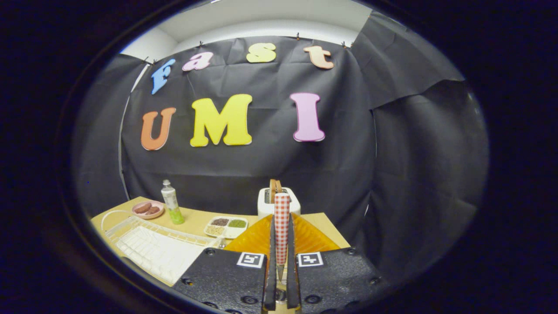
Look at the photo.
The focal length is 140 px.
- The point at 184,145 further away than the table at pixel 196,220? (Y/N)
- Y
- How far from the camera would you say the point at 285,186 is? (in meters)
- 0.711 metres
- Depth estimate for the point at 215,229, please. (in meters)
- 0.429 metres
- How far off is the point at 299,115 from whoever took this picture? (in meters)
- 0.696 metres
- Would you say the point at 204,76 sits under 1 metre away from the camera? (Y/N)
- Y
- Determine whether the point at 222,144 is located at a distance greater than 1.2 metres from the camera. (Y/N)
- N
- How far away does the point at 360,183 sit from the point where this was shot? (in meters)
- 0.746 metres
